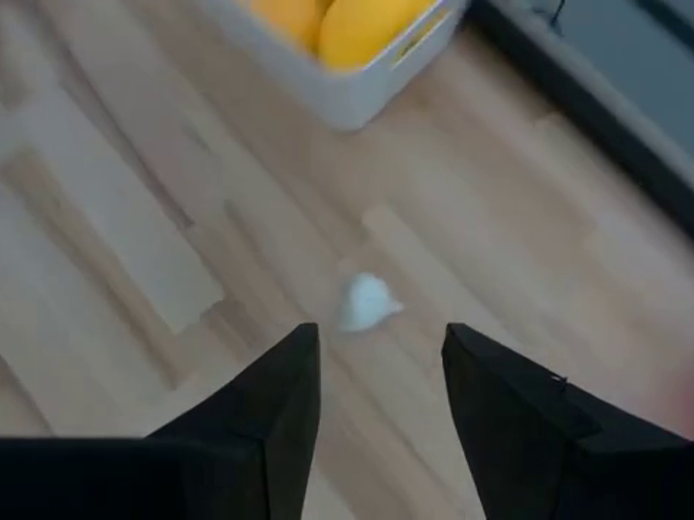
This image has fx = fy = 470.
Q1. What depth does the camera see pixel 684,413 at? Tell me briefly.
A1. Estimated at 28.0 cm.

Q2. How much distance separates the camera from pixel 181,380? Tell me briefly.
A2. 28.4 cm or so.

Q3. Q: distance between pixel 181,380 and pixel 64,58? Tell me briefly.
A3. Looks like 24.2 cm.

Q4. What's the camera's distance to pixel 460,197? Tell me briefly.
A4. Pixel 460,197 sits about 30.8 cm away.

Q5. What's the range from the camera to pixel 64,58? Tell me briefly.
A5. Approximately 32.9 cm.

